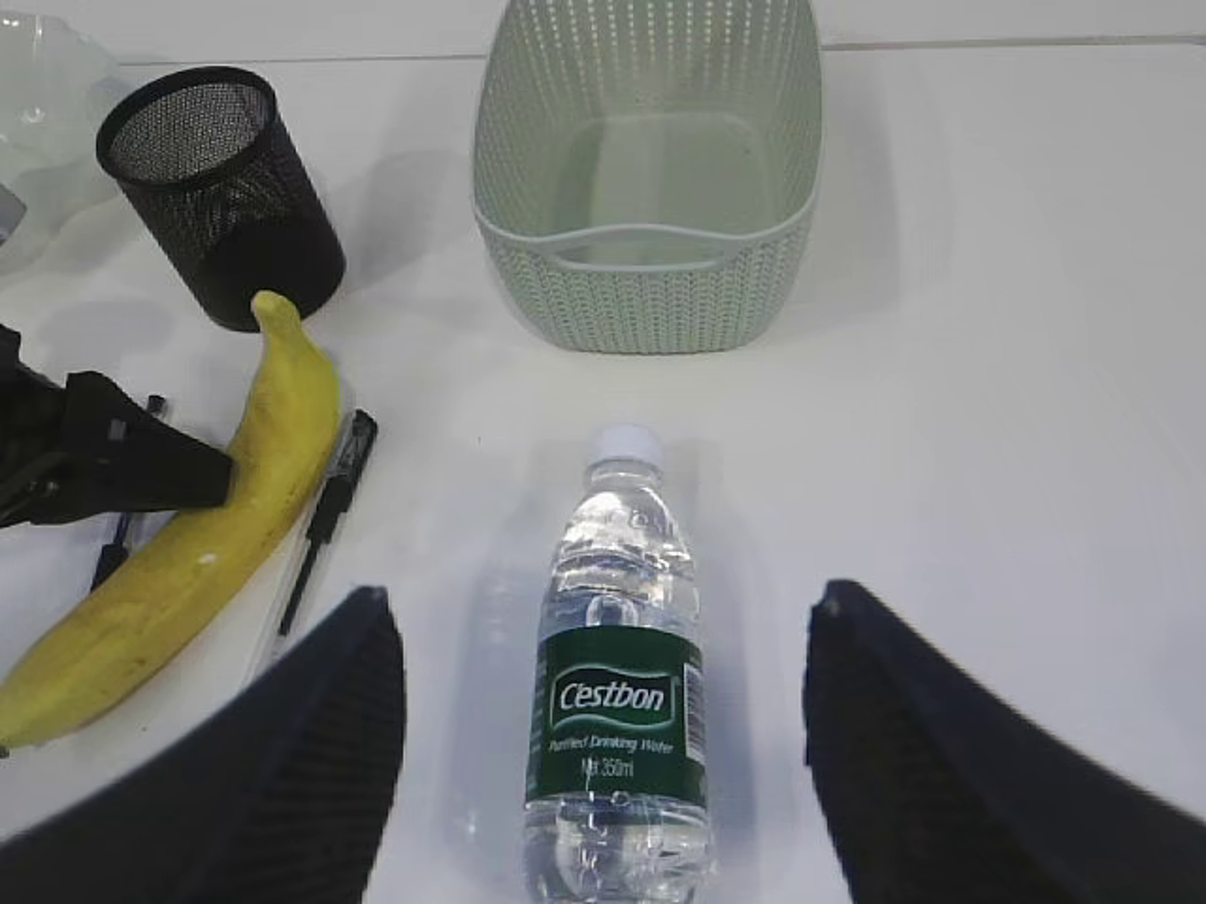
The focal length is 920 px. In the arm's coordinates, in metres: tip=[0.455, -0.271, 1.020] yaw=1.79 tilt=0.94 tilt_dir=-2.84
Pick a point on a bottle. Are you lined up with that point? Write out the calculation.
Bottle: pixel (617, 829)
Spot straight below the gripper: (656, 794)
Offset right in the image ~ -0.011 m
Offset up in the image ~ -0.010 m
Image right, in the arm's axes = (cos(yaw), sin(yaw)) = (cos(1.79), sin(1.79)) = (-0.217, 0.976)
Image up, in the arm's axes = (-sin(yaw), cos(yaw)) = (-0.976, -0.217)
Move = offset right * image right + offset up * image up = -0.011 * (-0.217, 0.976) + (-0.010) * (-0.976, -0.217) = (0.012, -0.009) m
New position = tip + move = (0.455, -0.271) + (0.012, -0.009) = (0.467, -0.280) m
Length of the move = sqrt(0.012**2 + (-0.009)**2) = 0.015 m
Lined up (within 0.02 m)? 0.015 < 0.02, so yes
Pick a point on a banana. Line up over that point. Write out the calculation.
Banana: pixel (178, 582)
Spot straight below the gripper: (656, 794)
Offset right in the image ~ -0.189 m
Offset up in the image ~ 0.088 m
Image right, in the arm's axes = (cos(yaw), sin(yaw)) = (cos(1.79), sin(1.79)) = (-0.217, 0.976)
Image up, in the arm's axes = (-sin(yaw), cos(yaw)) = (-0.976, -0.217)
Move = offset right * image right + offset up * image up = -0.189 * (-0.217, 0.976) + 0.088 * (-0.976, -0.217) = (-0.045, -0.204) m
New position = tip + move = (0.455, -0.271) + (-0.045, -0.204) = (0.410, -0.475) m
Length of the move = sqrt((-0.045)**2 + (-0.204)**2) = 0.209 m
Lined up before the move (within 0.02 m)? 0.209 >= 0.02, so no
